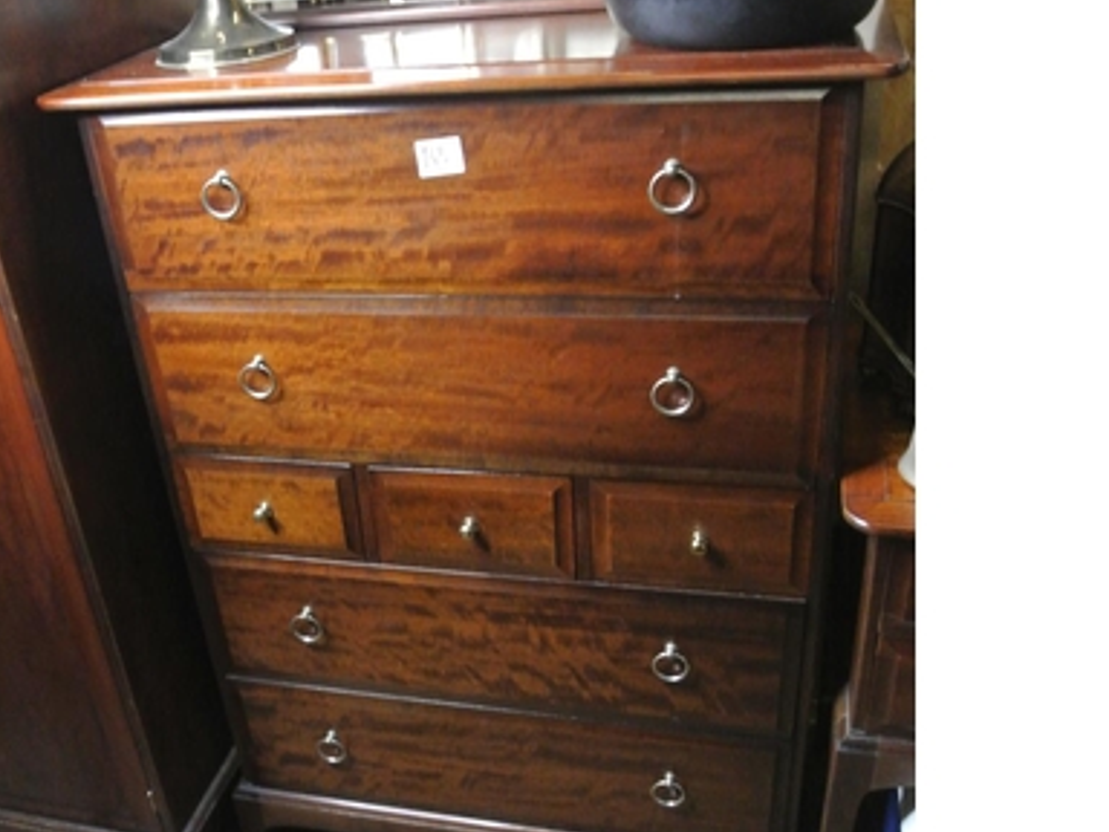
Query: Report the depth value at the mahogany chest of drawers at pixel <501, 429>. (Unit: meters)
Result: 1.90 m.
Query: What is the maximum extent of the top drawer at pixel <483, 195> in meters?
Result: 0.80 m.
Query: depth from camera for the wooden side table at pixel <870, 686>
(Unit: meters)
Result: 1.89 m.
